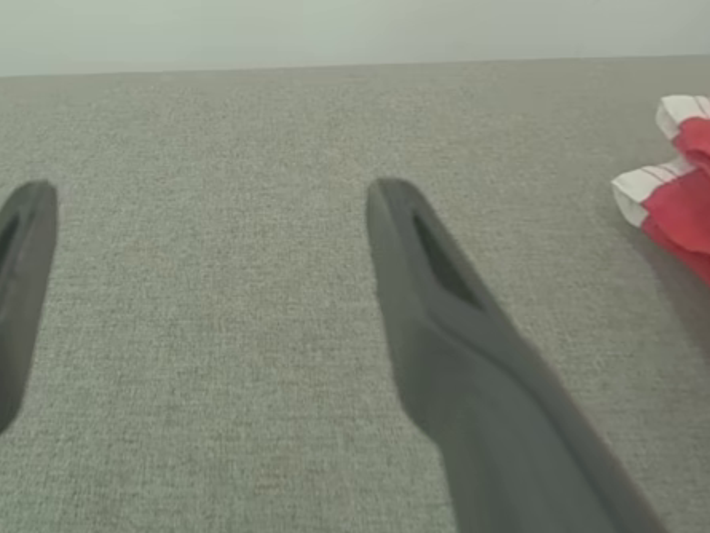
farther from camera: the point at [639, 208] or the point at [699, 430]?
Answer: I'd go with the point at [639, 208].
Tell me if the point at [287, 286] is farther away than the point at [525, 56].
Answer: No.
Tell me the distance from the viewpoint to the point at [532, 495].
Answer: 7.5 cm or so.
Is the point at [544, 139] in front of the point at [648, 335], as seen from the camera?
Answer: No.
How far apart are the point at [648, 335] and the point at [525, 56] in real space, point to point?
Answer: About 44.9 cm, straight-line.
Between the point at [287, 286] and the point at [532, 495], how far is it?
Answer: About 22.7 cm, straight-line.
